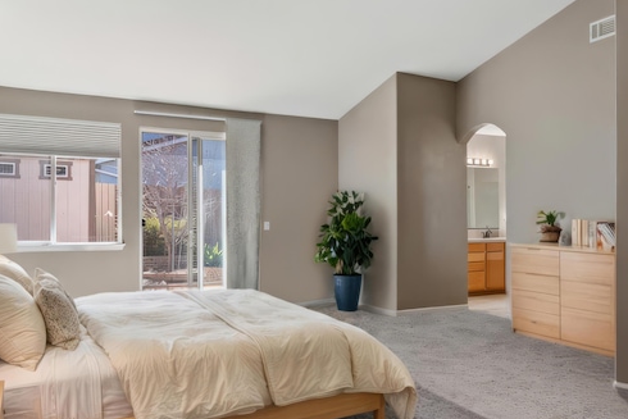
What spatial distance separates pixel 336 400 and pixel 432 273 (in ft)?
11.9

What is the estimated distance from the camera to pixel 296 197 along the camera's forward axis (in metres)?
6.34

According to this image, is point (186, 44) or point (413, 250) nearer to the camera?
point (186, 44)

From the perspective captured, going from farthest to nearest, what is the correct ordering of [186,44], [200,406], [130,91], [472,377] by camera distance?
[130,91] → [186,44] → [472,377] → [200,406]

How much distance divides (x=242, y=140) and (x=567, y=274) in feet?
12.8

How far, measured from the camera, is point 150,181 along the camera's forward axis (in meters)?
5.73

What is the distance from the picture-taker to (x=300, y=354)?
2.39 metres

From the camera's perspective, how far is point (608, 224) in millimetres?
4191

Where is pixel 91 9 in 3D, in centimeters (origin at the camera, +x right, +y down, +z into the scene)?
(-178, -161, 387)

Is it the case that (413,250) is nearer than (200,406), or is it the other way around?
(200,406)

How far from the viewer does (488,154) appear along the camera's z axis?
25.5ft

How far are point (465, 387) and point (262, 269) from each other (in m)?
3.32

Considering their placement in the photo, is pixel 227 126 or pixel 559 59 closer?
pixel 559 59

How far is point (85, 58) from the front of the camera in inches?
179

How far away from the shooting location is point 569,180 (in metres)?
4.75

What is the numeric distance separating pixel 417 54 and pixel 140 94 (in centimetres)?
310

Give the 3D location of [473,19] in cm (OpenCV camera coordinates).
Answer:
(158, -188, 472)

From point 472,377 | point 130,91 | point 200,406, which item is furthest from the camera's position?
point 130,91

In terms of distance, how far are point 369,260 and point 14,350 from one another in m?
4.31

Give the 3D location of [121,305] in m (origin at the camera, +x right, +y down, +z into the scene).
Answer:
(-1.28, 0.64, 3.19)

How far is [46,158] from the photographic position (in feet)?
17.0

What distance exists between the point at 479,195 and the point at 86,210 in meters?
5.70

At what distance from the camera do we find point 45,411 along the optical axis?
76.4 inches
